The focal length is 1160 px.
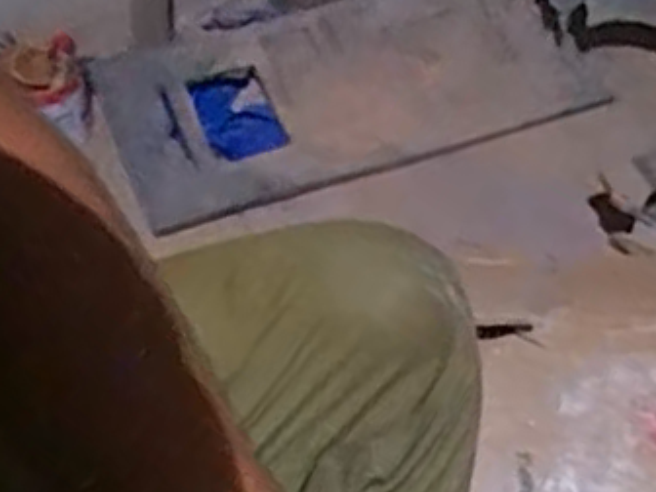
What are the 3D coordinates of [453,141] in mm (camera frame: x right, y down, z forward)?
(151, -125, 1387)

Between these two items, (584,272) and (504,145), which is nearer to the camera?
(584,272)

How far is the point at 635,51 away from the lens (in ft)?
4.859

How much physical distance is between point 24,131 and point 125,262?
5.8 cm

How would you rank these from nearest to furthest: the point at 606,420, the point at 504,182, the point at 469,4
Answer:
the point at 606,420 → the point at 504,182 → the point at 469,4

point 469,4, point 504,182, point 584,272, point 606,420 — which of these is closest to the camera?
point 606,420

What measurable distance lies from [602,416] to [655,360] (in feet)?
0.190

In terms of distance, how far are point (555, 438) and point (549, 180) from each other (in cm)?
70.4

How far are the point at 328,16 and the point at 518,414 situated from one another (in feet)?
2.986

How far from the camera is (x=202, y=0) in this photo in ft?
5.024

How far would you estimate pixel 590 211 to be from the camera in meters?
1.319

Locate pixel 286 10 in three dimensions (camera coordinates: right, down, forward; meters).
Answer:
(-0.055, -0.306, 1.498)

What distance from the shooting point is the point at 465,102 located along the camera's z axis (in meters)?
1.417

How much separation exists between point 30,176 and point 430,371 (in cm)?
26.4

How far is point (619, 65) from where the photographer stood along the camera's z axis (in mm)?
1479

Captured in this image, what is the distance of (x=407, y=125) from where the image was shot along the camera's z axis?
140.2 cm

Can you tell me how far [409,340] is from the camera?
1.812 feet

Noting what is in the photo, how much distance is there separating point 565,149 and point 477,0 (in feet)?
0.857

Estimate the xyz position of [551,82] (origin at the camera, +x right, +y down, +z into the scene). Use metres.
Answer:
(0.282, -0.206, 1.455)

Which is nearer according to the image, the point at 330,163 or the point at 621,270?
the point at 621,270

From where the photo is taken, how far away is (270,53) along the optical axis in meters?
1.467

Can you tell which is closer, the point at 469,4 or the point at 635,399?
the point at 635,399

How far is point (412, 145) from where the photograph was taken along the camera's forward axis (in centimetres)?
138.2
